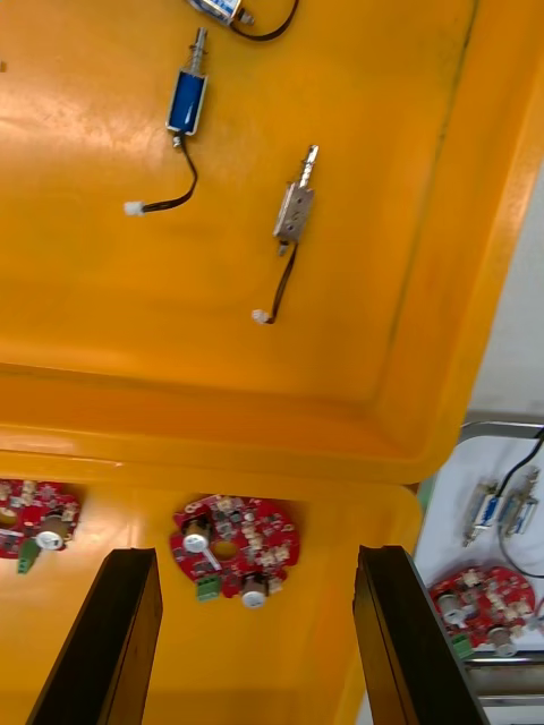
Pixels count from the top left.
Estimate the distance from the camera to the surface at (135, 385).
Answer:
The picture puts the surface at (135, 385) at a depth of 27.3 cm.
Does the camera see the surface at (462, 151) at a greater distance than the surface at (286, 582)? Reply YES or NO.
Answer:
NO
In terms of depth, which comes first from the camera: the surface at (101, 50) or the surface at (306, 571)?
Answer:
Out of the surface at (101, 50) and the surface at (306, 571), closest to the camera is the surface at (101, 50).
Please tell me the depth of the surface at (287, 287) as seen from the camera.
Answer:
Looking through the camera, the surface at (287, 287) is about 27.4 cm away.
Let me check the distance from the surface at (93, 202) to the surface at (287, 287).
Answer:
The distance from the surface at (93, 202) to the surface at (287, 287) is 12.1 cm.
